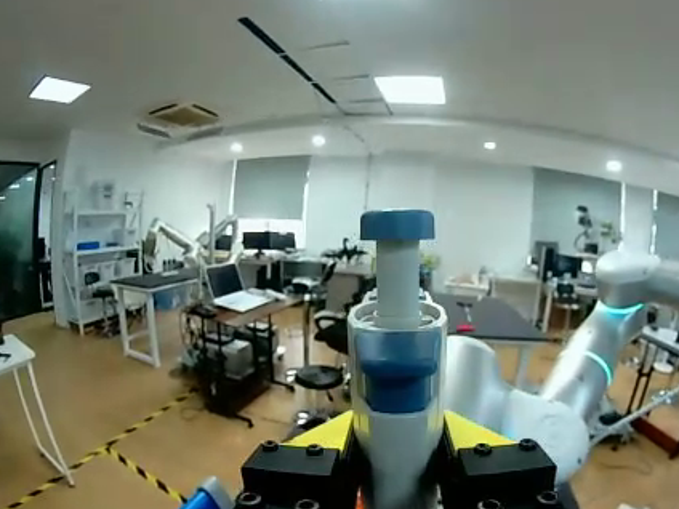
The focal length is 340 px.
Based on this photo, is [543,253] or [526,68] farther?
[543,253]

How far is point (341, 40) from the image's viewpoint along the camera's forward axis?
2.091 meters

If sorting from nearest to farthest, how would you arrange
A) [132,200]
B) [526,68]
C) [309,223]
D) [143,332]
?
1. [526,68]
2. [143,332]
3. [132,200]
4. [309,223]

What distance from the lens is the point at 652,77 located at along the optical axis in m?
1.385

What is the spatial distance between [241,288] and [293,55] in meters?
1.841

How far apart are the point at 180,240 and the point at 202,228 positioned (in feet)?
11.222

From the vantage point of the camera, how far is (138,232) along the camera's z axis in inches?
173.32

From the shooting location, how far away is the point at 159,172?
4722 millimetres

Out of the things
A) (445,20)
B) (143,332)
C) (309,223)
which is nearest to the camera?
(445,20)

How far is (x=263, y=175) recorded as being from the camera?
611.0 cm

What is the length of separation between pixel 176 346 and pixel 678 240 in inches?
300.90

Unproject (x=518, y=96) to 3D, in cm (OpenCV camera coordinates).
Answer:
(154.7, -149.5, 255.4)

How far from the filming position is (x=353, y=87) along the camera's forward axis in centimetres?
296.2

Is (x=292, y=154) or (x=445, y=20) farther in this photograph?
(x=292, y=154)

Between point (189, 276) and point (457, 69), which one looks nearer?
point (457, 69)

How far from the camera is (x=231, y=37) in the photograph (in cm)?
199.0

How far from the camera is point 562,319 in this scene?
4128mm

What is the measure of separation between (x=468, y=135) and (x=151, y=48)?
11.505ft

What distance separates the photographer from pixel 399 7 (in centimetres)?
160.0

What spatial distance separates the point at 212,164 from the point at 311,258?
8.809 feet

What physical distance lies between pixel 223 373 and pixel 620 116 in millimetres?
4065

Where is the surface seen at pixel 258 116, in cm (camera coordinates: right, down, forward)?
(-104.9, -172.2, 392.1)

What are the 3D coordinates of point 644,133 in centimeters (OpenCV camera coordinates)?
(306.1, -140.1, 230.5)
